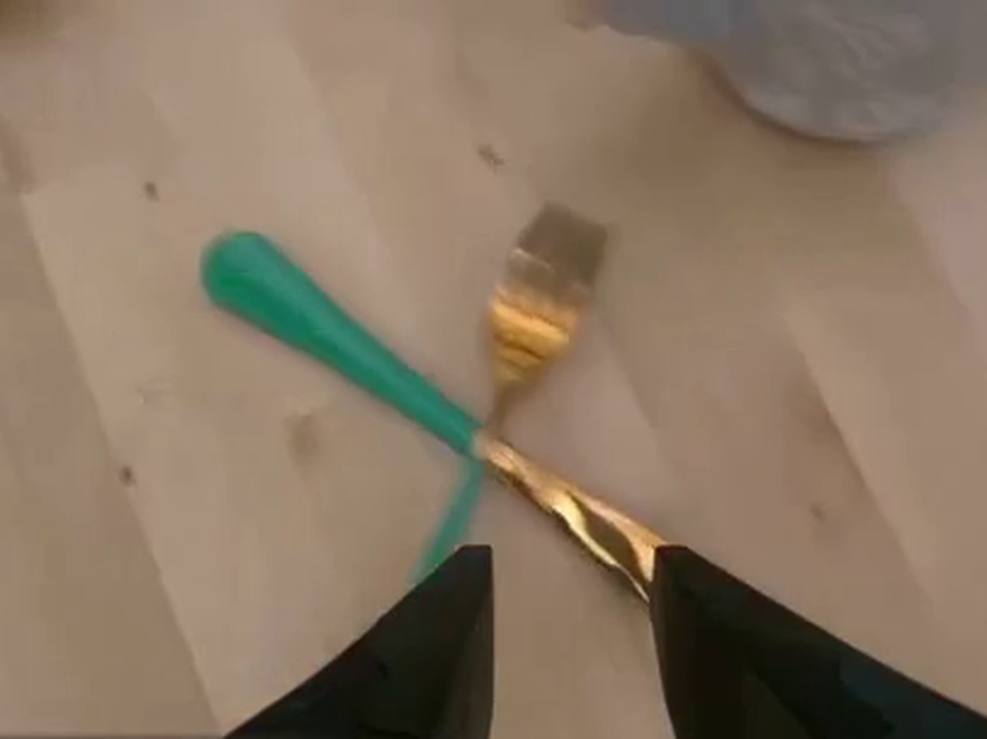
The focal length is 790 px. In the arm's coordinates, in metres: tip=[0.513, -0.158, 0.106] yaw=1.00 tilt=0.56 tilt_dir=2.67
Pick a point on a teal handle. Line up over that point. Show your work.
Teal handle: at (258, 283)
Spot straight below the gripper: (560, 589)
Error right in the image ≈ -0.086 m
Error up in the image ≈ 0.085 m
Image right, in the arm's axes = (cos(yaw), sin(yaw)) = (cos(1.00), sin(1.00)) = (0.540, 0.841)
Image up, in the arm's axes = (-sin(yaw), cos(yaw)) = (-0.841, 0.540)
Move = error right × image right + error up × image up = -0.086 × (0.540, 0.841) + 0.085 × (-0.841, 0.540) = (-0.118, -0.026) m
Goal = tip + move = (0.513, -0.158) + (-0.118, -0.026) = (0.395, -0.184) m
Distance to move = √((-0.118)² + (-0.026)²) = 0.121 m
Lined up already (within 0.02 m)? 0.121 ≥ 0.02, so no
